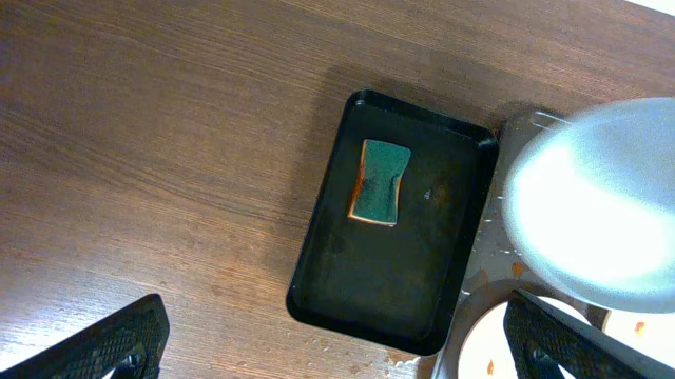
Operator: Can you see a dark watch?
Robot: No
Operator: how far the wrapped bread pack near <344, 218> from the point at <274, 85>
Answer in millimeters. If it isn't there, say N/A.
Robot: N/A
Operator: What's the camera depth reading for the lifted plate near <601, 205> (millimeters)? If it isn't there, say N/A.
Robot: That's 293 mm.
